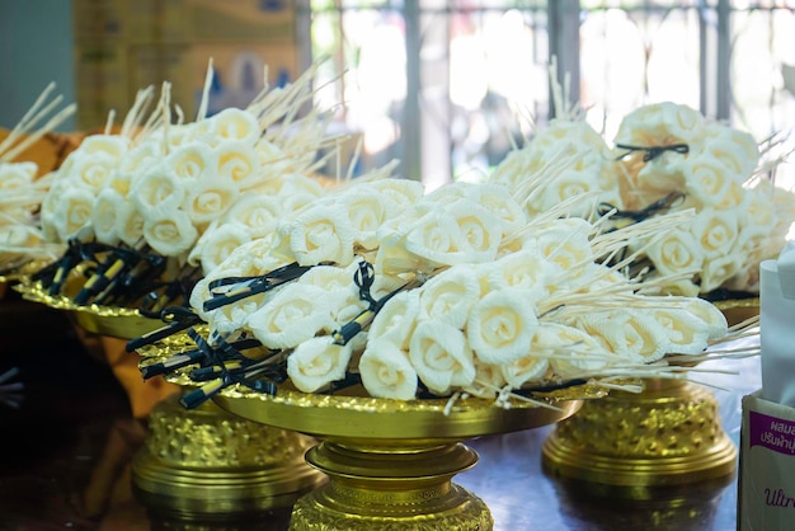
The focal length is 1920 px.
**Question:** Is the separation between the bundle of white paper flowers at (454, 296) and the camera under 2 ft? (yes/no)
**Answer:** no

**Question:** Kindly provide the distance between the bundle of white paper flowers at (454, 296) and the cream colored flower at (626, 333). Tell me briefly.
**Answer:** Close to 0.4 ft.

**Question:** Estimate the distance from the camera to the gold pedestal tray at (219, 466). Tell me briefly.
**Answer:** Roughly 5.1 ft from the viewpoint.

**Question:** I'm trying to tell which is farther from the camera, the ornate gold stand at (649, 437) or the cream colored flower at (626, 333). Tell me briefly.
**Answer:** The ornate gold stand is more distant.

**Question:** Which is the closer of the two, the surface at (499, 403) or the surface at (57, 286)? Tell me briefly.
**Answer:** That would be the surface at (499, 403).

